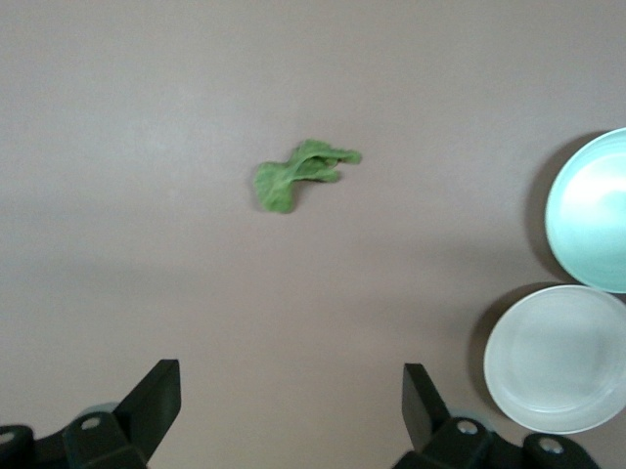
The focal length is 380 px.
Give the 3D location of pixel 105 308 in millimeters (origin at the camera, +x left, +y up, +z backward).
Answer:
(283, -93, -505)

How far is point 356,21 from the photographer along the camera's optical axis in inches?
17.73

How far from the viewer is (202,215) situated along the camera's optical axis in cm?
48.6

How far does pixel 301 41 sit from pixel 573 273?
0.43 meters

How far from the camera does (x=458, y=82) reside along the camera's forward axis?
1.499ft

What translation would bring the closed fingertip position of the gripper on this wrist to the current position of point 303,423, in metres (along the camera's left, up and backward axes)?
(0.007, -0.192, -0.355)

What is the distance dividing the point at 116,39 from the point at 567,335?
0.68m

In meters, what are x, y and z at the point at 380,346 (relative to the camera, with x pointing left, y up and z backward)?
(-0.085, -0.143, -0.502)

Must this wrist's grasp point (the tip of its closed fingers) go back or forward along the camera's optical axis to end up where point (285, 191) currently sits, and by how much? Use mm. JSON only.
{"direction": "forward", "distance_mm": 286}

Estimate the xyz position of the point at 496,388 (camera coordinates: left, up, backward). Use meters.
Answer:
(-0.232, -0.193, -0.484)

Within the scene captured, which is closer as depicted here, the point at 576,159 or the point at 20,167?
the point at 576,159

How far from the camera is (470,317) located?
0.49m

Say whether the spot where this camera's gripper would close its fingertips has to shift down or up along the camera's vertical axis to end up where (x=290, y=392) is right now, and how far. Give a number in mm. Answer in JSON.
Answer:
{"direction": "down", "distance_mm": 147}

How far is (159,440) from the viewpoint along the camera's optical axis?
0.426ft

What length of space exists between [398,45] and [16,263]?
566 millimetres

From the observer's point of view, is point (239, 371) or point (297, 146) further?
point (239, 371)

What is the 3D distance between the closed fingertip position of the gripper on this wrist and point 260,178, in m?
0.33

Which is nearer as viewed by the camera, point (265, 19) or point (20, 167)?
point (265, 19)

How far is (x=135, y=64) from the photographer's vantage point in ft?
1.52

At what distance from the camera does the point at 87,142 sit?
477 millimetres

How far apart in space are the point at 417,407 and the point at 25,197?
55.8 cm

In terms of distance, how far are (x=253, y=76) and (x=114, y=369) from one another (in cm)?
43.1

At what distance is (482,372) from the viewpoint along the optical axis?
19.82 inches

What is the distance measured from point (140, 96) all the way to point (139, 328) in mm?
302

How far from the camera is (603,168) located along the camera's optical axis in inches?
18.06
